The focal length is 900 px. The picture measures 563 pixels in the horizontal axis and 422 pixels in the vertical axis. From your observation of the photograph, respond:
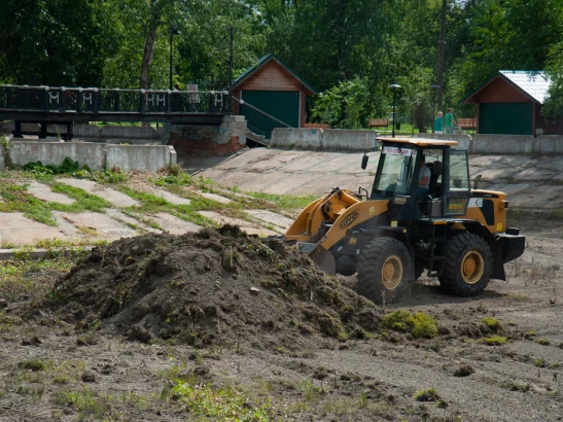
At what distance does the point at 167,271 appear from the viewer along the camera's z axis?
11.3 m

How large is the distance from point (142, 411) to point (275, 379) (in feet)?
5.36

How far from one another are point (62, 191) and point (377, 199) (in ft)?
29.9

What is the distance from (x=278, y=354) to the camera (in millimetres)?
10055

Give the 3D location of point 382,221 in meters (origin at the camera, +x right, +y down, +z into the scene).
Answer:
(1.56, 0.17, 13.96)

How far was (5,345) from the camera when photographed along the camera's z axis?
9856 mm

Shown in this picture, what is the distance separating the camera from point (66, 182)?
70.9 feet

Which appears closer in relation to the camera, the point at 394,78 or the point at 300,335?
the point at 300,335

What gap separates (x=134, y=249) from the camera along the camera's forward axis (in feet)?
41.3

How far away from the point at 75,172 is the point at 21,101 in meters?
9.99

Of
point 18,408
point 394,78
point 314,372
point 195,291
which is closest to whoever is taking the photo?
point 18,408

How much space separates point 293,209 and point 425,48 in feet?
136

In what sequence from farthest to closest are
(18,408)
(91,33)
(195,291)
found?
(91,33) > (195,291) > (18,408)

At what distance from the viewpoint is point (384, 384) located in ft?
29.0

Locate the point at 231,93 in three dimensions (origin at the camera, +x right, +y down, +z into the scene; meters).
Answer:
(-2.16, -5.06, 38.69)

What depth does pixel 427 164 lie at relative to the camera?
14.3 metres

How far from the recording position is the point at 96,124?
165ft

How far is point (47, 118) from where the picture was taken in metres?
32.3

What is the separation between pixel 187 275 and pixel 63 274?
148 inches

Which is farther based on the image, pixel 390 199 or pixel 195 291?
pixel 390 199

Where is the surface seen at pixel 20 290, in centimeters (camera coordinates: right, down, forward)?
(-374, 114, 1285)

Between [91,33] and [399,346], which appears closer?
[399,346]

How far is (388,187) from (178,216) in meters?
7.38
